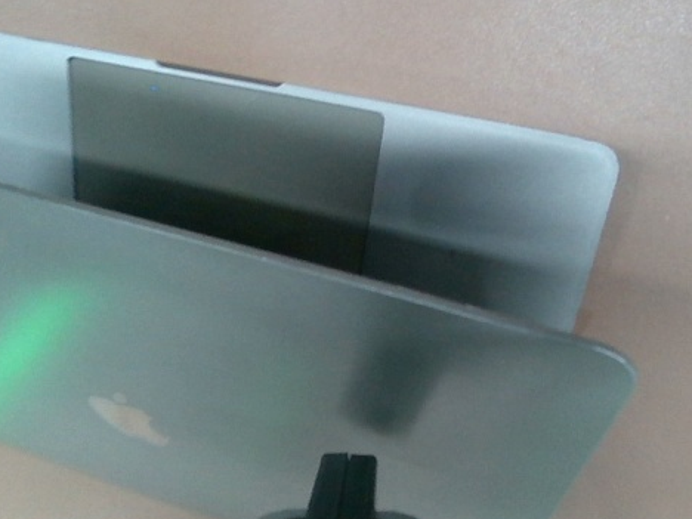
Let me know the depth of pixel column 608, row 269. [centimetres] 20.4
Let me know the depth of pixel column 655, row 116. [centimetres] 18.6
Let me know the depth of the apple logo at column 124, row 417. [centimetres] 20.0
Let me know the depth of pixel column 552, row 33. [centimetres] 19.0
